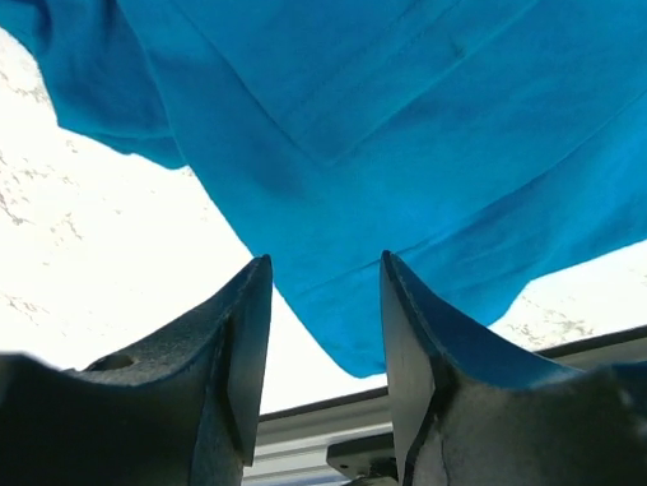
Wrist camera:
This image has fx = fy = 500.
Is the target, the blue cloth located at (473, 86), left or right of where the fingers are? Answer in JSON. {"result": "right"}
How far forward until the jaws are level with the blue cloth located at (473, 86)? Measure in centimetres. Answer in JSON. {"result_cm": 3.9}
